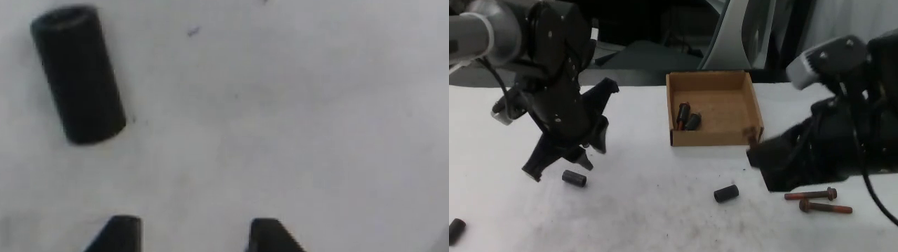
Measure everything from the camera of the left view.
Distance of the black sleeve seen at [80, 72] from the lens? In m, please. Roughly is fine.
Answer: ~0.15 meters
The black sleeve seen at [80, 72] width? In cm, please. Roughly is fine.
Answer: ~2 centimeters
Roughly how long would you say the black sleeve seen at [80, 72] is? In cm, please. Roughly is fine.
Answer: ~4 centimeters
